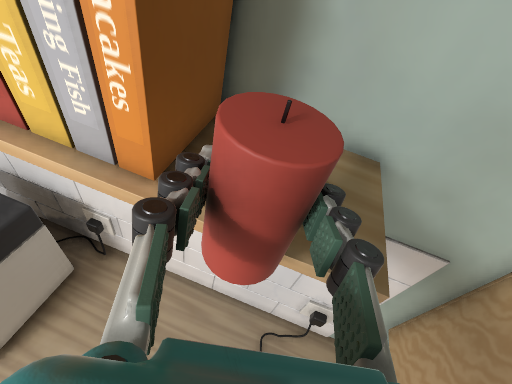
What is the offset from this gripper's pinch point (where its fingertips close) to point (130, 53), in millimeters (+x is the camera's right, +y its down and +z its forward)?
(-81, -83, 10)

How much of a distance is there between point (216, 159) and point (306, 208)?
1.80 inches

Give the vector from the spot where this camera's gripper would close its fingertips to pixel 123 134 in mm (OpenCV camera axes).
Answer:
(-112, -44, 61)

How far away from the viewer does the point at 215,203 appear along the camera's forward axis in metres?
0.120

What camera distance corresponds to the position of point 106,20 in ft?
0.493

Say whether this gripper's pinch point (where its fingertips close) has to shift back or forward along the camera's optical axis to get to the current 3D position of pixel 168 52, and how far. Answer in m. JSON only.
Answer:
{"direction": "forward", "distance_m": 0.036}

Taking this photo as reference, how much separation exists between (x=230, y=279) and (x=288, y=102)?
0.107 metres

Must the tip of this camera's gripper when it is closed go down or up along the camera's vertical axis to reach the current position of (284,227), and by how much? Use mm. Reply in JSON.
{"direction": "down", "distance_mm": 21}

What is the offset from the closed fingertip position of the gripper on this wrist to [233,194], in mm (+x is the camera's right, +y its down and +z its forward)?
(-11, 5, -44)

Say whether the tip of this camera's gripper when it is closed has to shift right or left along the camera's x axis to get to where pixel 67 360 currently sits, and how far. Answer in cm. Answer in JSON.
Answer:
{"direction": "left", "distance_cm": 2.9}

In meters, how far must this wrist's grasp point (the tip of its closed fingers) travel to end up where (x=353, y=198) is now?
0.175

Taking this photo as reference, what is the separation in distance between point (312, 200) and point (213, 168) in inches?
1.83

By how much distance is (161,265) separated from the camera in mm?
76

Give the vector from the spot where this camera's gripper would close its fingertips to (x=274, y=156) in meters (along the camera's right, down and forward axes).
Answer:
(0.005, -0.008, -0.060)

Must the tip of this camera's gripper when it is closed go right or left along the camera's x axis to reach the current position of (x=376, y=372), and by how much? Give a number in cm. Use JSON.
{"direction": "right", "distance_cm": 2.2}

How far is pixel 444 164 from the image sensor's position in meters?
0.325

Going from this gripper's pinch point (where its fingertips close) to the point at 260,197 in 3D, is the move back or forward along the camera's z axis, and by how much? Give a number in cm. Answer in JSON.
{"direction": "back", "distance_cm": 4.9}

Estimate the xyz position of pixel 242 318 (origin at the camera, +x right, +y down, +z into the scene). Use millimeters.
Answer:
(-41, 385, 770)

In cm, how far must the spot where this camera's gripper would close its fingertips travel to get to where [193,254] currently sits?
59.1

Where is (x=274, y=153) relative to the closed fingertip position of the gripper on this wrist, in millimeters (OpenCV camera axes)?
(5, -10, -59)
